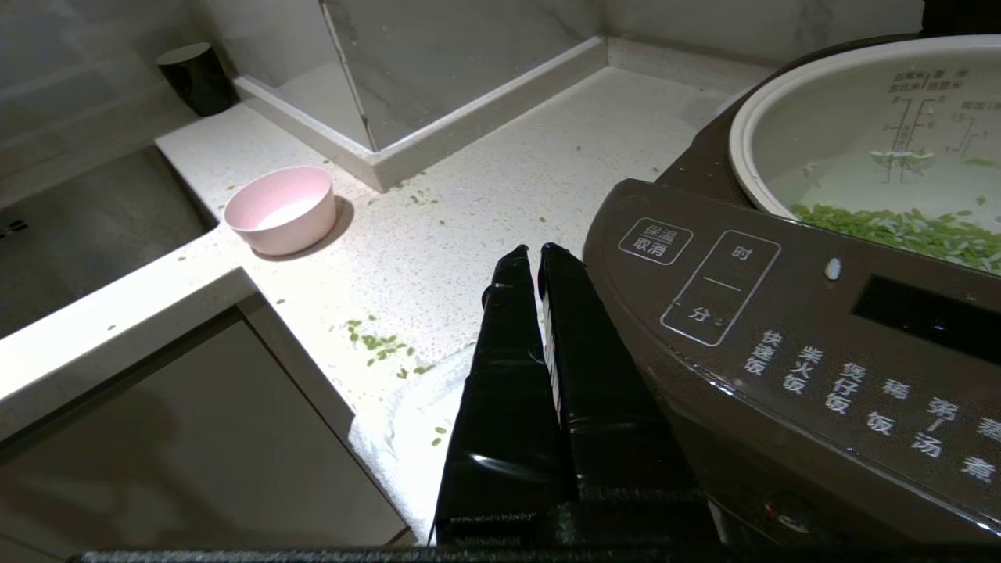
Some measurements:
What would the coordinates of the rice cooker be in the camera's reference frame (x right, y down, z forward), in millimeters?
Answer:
87, 14, 141
